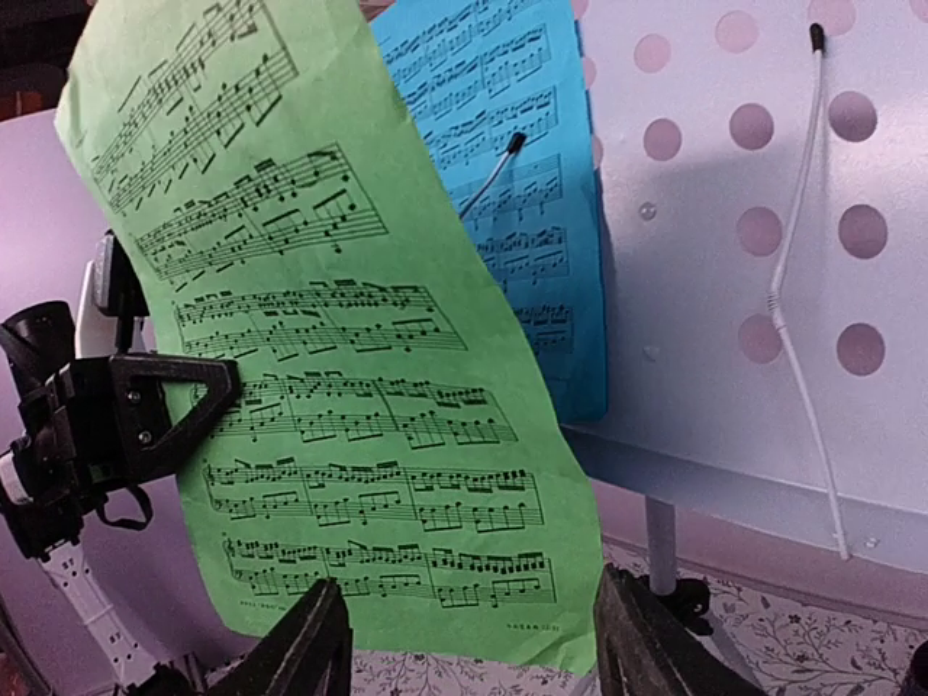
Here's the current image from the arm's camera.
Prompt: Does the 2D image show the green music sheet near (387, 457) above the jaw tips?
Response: Yes.

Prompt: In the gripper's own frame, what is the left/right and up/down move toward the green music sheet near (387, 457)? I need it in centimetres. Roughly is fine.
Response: Left 3 cm; down 3 cm.

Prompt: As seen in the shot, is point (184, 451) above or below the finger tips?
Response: Above.

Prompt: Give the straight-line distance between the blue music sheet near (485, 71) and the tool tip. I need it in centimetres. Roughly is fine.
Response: Roughly 28 cm.

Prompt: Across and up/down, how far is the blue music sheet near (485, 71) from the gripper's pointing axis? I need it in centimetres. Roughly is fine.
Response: Right 1 cm; up 12 cm.

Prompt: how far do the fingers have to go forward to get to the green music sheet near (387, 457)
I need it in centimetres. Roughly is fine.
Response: Roughly 8 cm.

